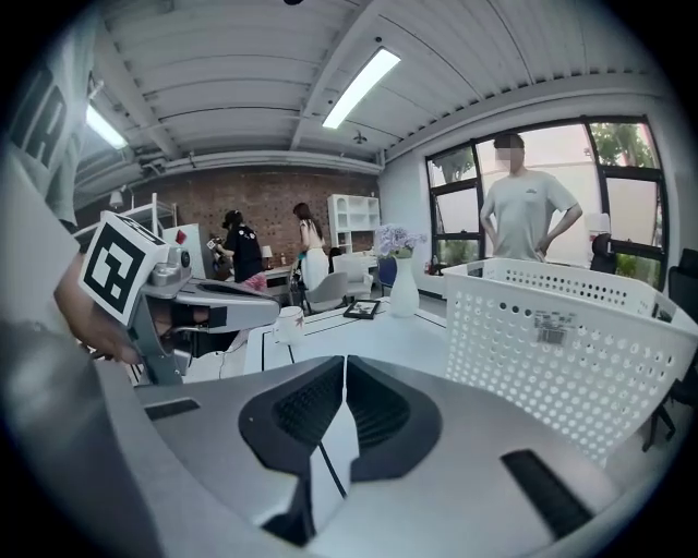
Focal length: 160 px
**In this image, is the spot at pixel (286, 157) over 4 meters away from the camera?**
No.

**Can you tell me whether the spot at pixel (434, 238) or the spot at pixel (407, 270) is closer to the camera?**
The spot at pixel (407, 270).

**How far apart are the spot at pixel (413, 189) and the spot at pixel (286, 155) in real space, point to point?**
2.3 meters.

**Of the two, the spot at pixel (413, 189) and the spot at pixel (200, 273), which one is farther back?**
The spot at pixel (413, 189).

